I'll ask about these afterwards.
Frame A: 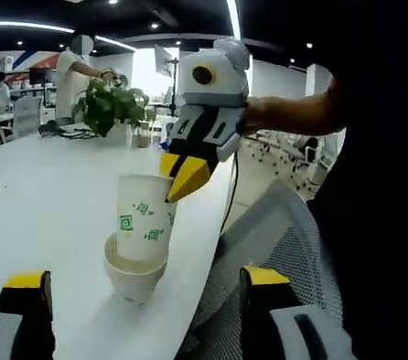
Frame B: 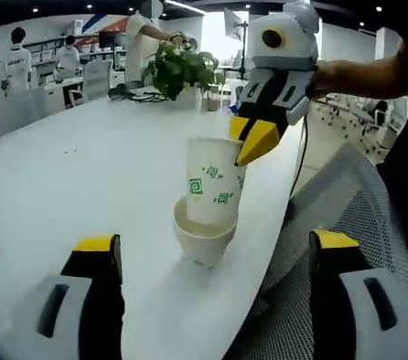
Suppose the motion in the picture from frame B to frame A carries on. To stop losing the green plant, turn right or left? left
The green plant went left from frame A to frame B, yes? no
